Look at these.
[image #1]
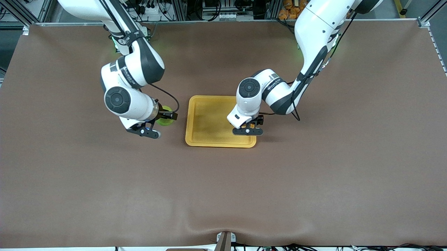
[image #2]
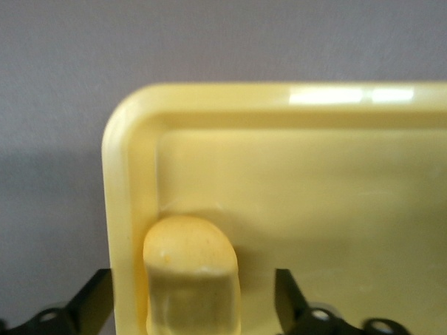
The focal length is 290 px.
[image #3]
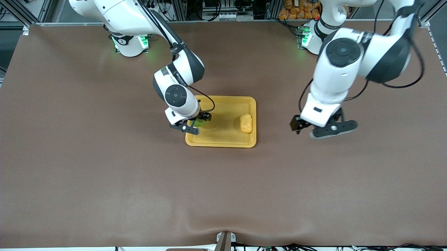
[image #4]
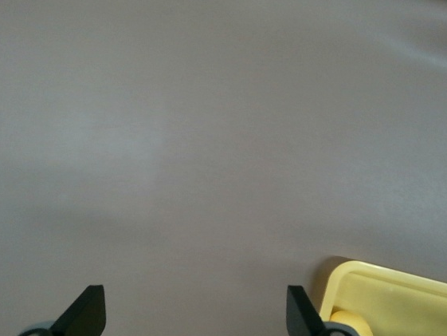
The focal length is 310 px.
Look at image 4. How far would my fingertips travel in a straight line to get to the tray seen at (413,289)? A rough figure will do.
0.40 m
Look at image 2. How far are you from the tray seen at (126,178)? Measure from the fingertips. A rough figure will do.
0.08 m
